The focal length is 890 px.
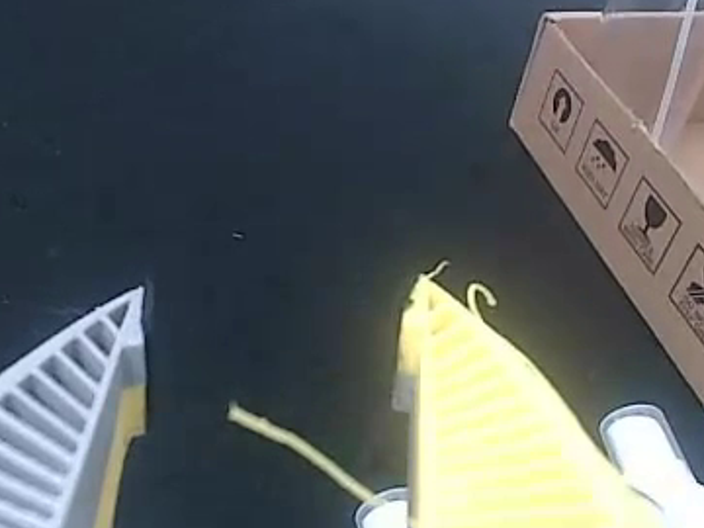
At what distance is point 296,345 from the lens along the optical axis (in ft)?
0.879

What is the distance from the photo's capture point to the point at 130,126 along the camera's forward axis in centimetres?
32.9

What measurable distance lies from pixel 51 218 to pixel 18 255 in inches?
0.77

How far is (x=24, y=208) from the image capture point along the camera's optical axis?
29.1 cm

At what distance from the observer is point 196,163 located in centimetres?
32.0

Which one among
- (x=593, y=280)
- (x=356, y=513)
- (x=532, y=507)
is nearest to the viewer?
(x=532, y=507)

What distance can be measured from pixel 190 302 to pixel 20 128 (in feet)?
0.350

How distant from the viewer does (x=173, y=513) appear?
0.734ft

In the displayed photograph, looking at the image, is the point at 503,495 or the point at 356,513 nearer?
the point at 503,495

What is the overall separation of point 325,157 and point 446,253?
0.061m

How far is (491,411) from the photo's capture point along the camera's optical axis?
108mm

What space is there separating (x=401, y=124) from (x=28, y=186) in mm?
147

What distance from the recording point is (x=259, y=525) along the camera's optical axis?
0.742 ft

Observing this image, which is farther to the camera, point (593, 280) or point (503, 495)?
point (593, 280)

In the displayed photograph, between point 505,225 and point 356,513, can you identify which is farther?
point 505,225

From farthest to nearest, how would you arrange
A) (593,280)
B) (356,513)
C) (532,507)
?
(593,280), (356,513), (532,507)

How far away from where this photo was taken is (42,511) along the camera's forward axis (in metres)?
0.084

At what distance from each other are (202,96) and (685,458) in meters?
0.211

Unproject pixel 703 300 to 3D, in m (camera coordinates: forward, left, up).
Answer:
(0.266, -0.098, -0.009)

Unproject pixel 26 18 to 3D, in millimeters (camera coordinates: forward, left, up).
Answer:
(371, 142, 107)

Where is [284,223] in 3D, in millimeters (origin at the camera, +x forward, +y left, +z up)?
(305, 23, 14)

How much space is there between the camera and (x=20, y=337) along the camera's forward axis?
0.254 m

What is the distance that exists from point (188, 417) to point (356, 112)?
0.525 feet
